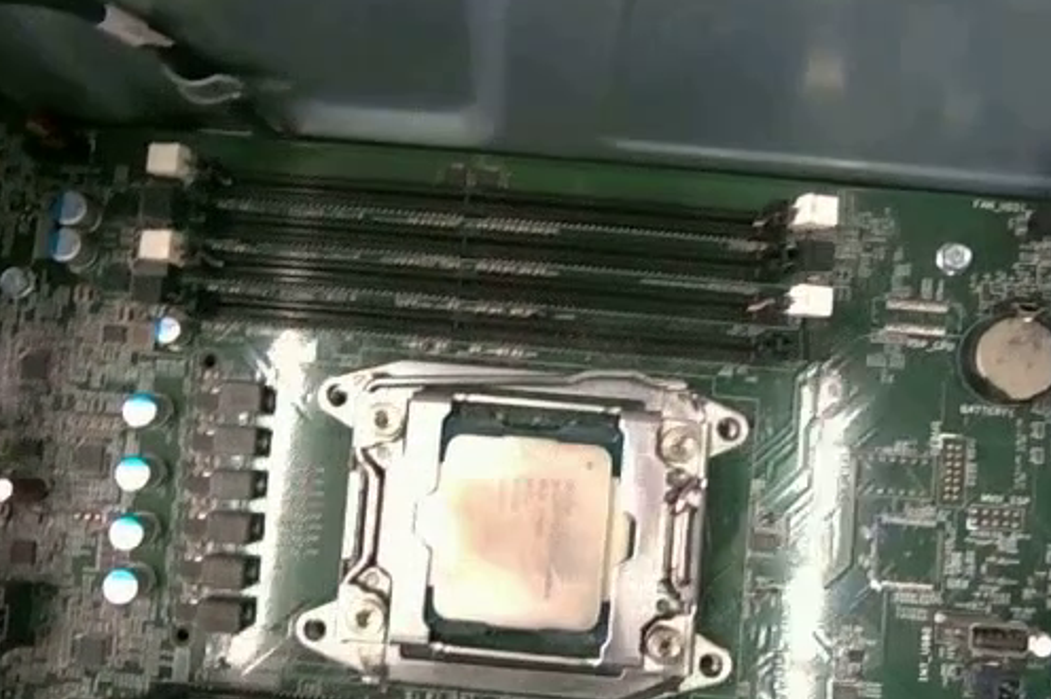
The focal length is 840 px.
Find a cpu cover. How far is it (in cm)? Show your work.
Location: (662, 515)
Edges: (346, 512), (703, 548)
Size in pixels = √((703 − 346)² + (548 − 512)²) = 359 px
Physical size ≈ 8.3 cm
Depth = focal length × physical size ÷ size in pixels = 840 × 8.3 ÷ 359 = 19.4 cm
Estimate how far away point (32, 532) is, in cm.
20.2
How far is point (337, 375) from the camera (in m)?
0.202
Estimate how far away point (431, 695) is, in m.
0.199
